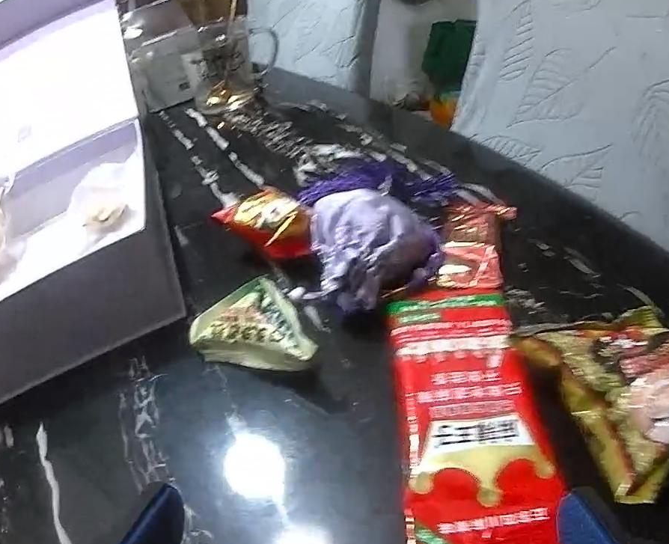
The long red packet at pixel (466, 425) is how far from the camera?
15.5 centimeters.
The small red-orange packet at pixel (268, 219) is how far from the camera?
24.8 centimeters.
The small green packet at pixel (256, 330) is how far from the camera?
19.1 centimeters.
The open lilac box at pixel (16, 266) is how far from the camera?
31.7 centimeters.
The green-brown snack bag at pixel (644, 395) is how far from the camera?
11.9 centimeters.
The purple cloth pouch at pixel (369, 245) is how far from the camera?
20.9 centimeters.
